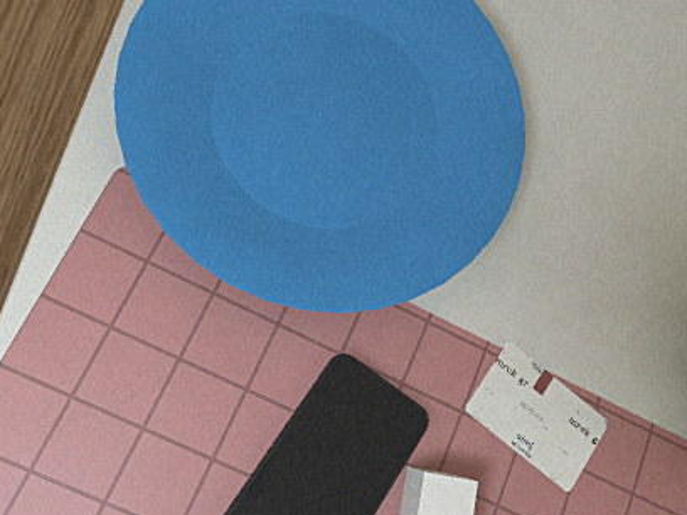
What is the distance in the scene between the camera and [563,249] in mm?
449

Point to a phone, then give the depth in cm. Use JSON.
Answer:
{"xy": [317, 478], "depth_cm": 37.8}

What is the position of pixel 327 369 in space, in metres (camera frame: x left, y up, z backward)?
(0.009, -0.066, -0.392)

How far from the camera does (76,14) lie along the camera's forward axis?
128.9cm

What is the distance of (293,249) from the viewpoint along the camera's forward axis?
0.40m

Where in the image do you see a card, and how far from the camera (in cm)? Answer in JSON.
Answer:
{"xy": [537, 416], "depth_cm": 42.0}

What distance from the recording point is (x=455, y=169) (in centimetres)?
43.4

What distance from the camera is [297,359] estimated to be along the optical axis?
397 millimetres

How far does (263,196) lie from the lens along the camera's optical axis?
0.41 m

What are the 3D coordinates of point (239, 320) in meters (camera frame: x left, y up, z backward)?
(0.061, -0.037, -0.395)

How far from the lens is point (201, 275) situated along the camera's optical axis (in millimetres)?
396

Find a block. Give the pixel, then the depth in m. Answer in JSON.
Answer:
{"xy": [438, 504], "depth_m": 0.365}

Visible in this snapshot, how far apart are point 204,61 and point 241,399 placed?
0.21m

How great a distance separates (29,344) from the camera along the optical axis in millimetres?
370

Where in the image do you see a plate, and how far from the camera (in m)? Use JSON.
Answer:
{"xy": [319, 118], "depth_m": 0.426}

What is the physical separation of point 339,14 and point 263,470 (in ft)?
0.96

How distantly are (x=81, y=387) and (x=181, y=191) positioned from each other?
0.12 m
